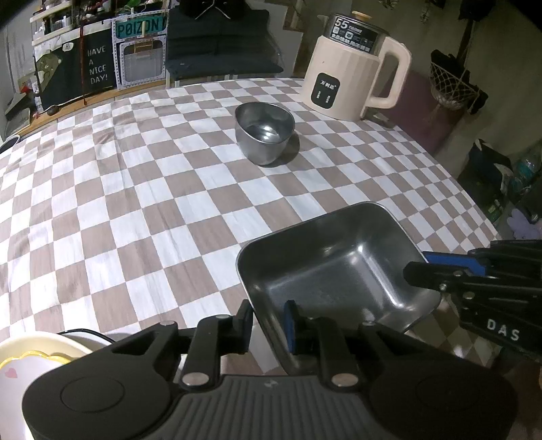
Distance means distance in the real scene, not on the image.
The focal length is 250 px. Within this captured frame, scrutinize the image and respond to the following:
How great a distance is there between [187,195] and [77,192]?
0.154 metres

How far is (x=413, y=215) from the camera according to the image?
1.111 ft

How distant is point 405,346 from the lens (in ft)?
0.246

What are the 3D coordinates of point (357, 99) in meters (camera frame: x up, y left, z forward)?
(0.294, -0.175, 0.421)

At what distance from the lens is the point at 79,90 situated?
3.914 ft

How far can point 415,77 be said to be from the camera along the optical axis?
1481 millimetres

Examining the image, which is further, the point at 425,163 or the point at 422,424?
the point at 425,163

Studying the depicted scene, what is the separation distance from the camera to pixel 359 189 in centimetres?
34.2

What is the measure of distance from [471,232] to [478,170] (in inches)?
59.72

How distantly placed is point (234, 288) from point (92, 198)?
210mm

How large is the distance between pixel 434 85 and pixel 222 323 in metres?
1.943

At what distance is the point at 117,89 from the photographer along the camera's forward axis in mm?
1373

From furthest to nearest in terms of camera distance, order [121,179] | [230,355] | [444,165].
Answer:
1. [444,165]
2. [121,179]
3. [230,355]

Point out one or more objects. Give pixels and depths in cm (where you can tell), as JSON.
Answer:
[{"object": "checked tablecloth", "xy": [136, 203], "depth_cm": 25.8}, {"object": "round steel bowl", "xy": [265, 132], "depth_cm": 36.7}, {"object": "square steel tray", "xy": [339, 267], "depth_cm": 22.3}, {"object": "cream kettle", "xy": [352, 71], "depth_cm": 36.7}, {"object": "pale plate", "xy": [30, 366]}]

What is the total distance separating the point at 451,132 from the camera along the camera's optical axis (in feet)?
5.315

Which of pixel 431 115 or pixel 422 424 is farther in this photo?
pixel 431 115

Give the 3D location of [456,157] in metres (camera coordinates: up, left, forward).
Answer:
(0.780, -1.617, 1.656)

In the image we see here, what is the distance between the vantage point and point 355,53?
337 mm
